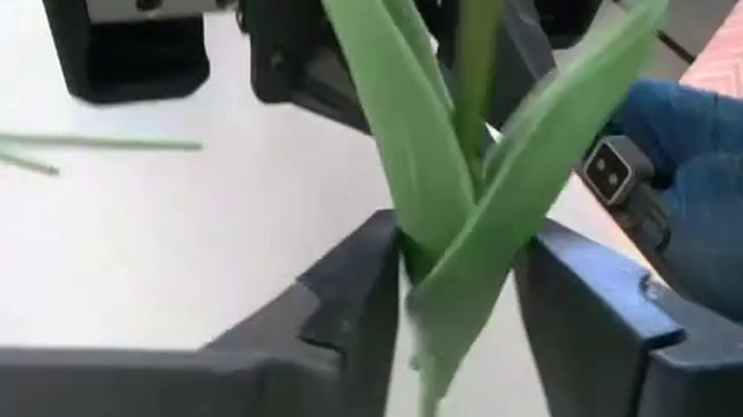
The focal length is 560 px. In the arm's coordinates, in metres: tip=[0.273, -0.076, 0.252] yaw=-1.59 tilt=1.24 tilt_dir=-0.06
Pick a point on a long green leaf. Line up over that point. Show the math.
Long green leaf: pixel (558, 122)
Where the gripper would land: (459, 245)
Error right in the picture ≈ 0.010 m
Error up in the picture ≈ -0.001 m
Picture right, in the arm's axes = (cos(yaw), sin(yaw)) = (cos(-1.59), sin(-1.59)) = (-0.019, -1.000)
Picture up, in the arm's axes = (-sin(yaw), cos(yaw)) = (1.000, -0.019)
Move = error right * picture right + error up * picture up = 0.010 * (-0.019, -1.000) + (-0.001) * (1.000, -0.019) = (-0.001, -0.010) m
Goal = tip + move = (0.273, -0.076) + (-0.001, -0.010) = (0.272, -0.086) m
Length of the move = sqrt((-0.001)^2 + (-0.010)^2) = 0.010 m
Lined up before moving (within 0.02 m)? 0.010 < 0.02, so yes
